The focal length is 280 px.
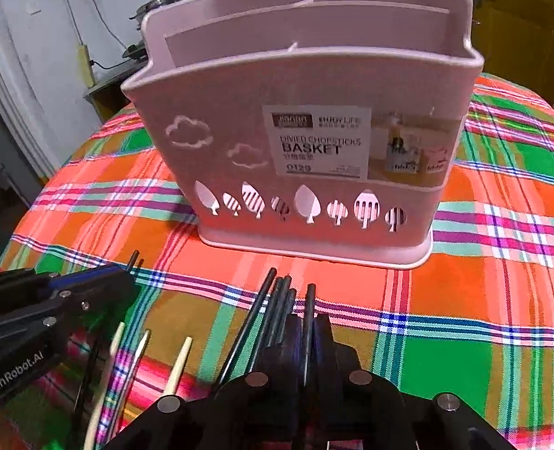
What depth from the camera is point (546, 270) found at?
0.109 metres

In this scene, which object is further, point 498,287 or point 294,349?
point 498,287

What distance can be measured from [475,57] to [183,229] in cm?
19.0

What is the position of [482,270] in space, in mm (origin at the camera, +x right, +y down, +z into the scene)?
(112, 23, 124)

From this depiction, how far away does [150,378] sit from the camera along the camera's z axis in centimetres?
12.5

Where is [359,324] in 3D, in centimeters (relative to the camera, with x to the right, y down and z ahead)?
(3.9, 4.7, 12.4)

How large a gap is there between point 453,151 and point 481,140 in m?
0.160

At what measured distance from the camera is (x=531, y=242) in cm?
12.4

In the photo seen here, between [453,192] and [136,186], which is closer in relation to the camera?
[453,192]

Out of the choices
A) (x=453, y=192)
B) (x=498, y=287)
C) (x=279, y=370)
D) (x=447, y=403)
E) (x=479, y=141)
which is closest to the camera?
(x=447, y=403)

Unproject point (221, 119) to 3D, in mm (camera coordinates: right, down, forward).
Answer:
(-22, -42, 105)

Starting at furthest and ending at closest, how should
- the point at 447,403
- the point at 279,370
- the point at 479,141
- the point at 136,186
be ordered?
the point at 136,186 > the point at 479,141 > the point at 279,370 > the point at 447,403

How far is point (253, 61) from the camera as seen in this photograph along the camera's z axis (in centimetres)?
8.1

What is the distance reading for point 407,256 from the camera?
13.7 cm

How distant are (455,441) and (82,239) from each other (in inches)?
10.89

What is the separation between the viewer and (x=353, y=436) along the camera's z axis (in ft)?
0.186

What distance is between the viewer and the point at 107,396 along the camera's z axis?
121mm

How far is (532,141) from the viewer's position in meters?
0.180

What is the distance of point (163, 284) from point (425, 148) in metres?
0.157

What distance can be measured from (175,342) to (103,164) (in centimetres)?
25.7

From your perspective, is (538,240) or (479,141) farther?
(479,141)

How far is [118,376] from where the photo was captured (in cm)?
12.8
